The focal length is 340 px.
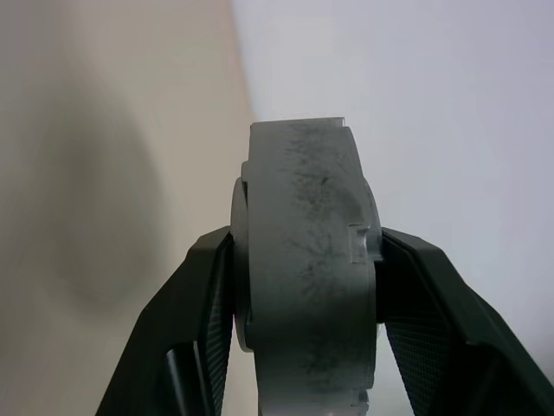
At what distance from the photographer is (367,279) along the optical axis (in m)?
0.073

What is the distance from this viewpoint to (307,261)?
0.247 feet

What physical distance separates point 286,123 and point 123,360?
0.249 ft

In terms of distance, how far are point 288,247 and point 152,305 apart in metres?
0.030

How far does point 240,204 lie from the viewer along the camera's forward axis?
0.289 feet

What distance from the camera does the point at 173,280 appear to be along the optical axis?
71 millimetres

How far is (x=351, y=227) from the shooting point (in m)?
0.078

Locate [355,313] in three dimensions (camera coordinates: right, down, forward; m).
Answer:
(0.016, 0.022, 0.072)

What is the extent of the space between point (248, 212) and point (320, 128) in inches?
1.52

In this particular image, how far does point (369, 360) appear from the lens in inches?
2.99

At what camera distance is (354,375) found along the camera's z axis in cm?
7.7

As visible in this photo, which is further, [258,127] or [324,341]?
[258,127]

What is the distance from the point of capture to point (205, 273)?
0.237 feet

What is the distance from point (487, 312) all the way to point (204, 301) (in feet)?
0.178

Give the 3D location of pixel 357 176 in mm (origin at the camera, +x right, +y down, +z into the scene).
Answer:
(21, -9, 89)

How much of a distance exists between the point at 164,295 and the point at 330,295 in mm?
34

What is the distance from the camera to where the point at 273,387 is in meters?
0.078

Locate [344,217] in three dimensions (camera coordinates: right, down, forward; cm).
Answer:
(1.6, 0.2, 8.0)

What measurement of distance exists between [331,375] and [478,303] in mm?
35

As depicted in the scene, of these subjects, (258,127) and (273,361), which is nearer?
(273,361)
